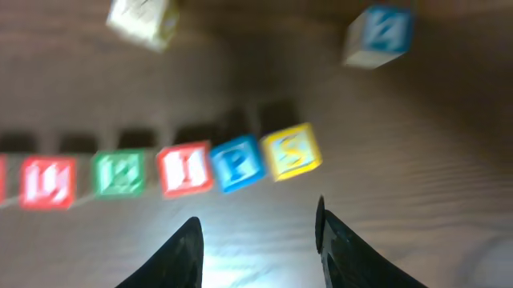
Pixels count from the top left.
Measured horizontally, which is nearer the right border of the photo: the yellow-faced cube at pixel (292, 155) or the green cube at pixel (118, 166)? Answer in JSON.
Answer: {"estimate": "the yellow-faced cube"}
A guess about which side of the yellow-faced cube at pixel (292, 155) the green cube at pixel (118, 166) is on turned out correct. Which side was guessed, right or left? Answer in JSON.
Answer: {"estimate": "left"}
